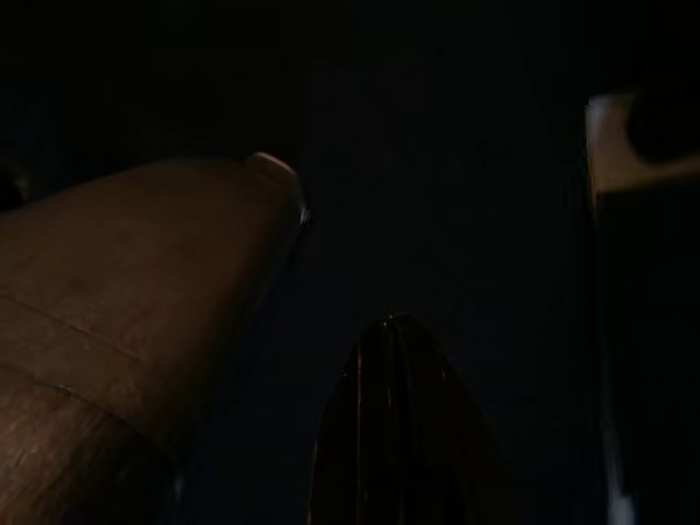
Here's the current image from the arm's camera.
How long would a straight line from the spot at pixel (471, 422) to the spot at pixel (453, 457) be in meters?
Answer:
Best guess: 0.009 m.
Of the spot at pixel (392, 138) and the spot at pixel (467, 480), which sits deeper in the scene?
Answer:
The more distant is the spot at pixel (392, 138).
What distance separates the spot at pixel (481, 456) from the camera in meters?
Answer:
0.070 m.
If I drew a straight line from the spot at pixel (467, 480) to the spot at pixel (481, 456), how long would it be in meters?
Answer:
About 0.006 m apart.
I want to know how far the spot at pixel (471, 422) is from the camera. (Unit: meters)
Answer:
The depth is 0.076 m.
